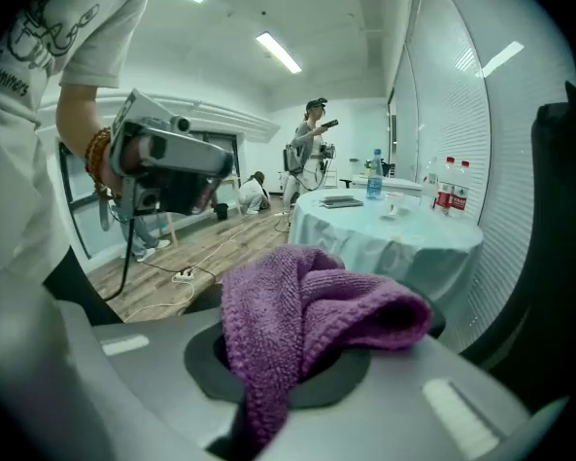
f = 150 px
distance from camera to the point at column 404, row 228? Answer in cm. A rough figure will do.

I'd say 34 centimeters.

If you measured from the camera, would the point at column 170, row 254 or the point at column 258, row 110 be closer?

Pretty sure it's the point at column 170, row 254.

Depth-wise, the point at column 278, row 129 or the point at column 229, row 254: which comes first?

The point at column 229, row 254 is closer to the camera.

